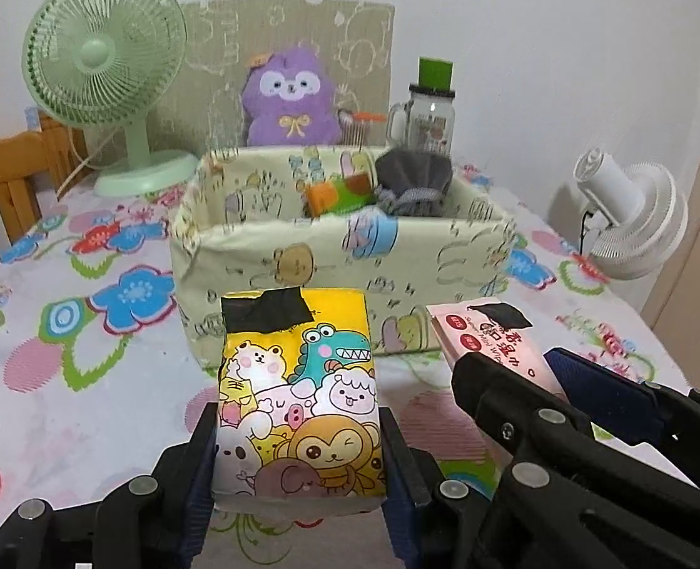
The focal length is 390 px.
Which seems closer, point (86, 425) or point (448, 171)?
point (86, 425)

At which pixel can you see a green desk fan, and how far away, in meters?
(107, 71), 0.336 meters

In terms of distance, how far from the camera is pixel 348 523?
0.530 ft

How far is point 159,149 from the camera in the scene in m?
0.615

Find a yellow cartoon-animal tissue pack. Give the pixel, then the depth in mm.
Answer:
[299, 397], 106 mm

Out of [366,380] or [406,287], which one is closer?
[366,380]

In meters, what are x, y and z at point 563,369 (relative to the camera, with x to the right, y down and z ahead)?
(0.083, 0.030, 0.128)

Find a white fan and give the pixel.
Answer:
[629, 215]

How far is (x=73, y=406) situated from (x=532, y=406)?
250 mm

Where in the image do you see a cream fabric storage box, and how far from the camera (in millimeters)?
(341, 259), 199 millimeters

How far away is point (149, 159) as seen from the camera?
51.7 centimetres

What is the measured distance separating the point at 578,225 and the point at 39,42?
46.13 inches

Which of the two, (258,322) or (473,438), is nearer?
(258,322)

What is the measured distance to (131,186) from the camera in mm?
473

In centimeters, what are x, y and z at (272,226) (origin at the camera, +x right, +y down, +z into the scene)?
(-3.7, -2.8, 18.2)

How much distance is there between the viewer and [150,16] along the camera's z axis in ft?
1.066

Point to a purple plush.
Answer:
(291,96)

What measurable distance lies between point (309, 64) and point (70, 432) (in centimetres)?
60.2

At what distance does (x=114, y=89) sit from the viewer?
35.6cm

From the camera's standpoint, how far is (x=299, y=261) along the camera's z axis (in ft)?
0.630

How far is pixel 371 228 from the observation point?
7.63 inches

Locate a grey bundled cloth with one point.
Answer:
(413, 181)

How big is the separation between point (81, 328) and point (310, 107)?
1.439 feet
